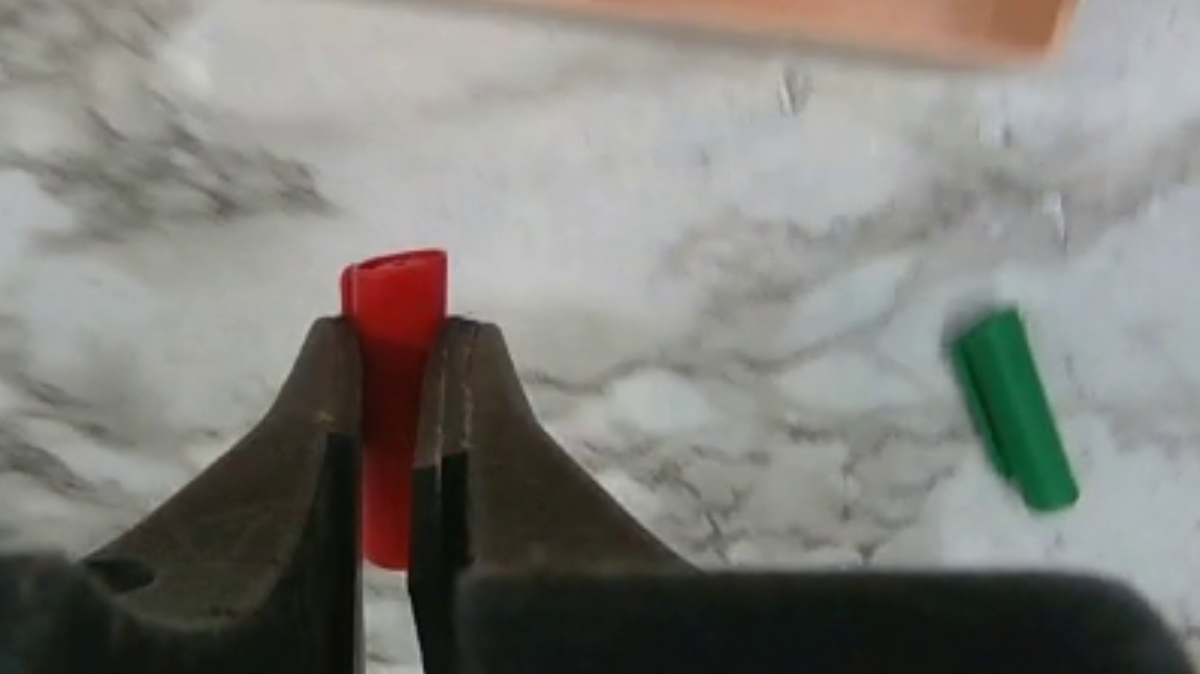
Estimate the distance from the camera to the red cap seen at (391, 288). Give it in cm. Answer in JSON.
=> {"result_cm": 13.6}
Estimate the distance from the camera to the green cap seen at (1014, 412). Give it in cm. Answer in JSON.
=> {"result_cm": 23.7}
What is the true length of the green cap seen at (1014, 412), not its size in pixels? Give it in cm. Answer in JSON.
=> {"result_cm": 4.2}
Can I get the width of the green cap seen at (1014, 412)? Give it in cm. Answer in JSON.
=> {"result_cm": 1.6}
